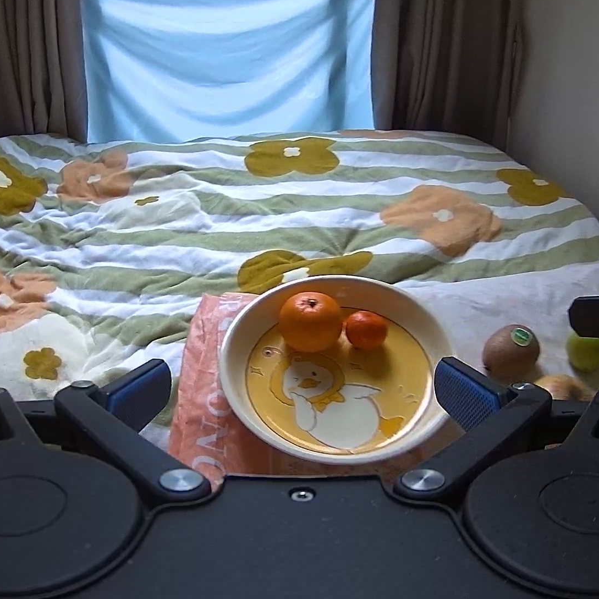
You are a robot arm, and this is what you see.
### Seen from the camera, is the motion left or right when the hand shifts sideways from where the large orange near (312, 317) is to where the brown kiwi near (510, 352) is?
right

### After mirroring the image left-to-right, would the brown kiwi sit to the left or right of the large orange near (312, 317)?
left

